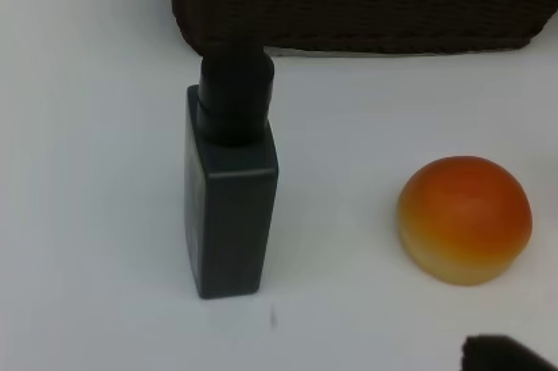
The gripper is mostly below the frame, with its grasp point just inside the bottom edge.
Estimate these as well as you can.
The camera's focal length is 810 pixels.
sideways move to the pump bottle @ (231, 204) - 1.9 cm right
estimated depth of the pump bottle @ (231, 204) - 35.8 cm
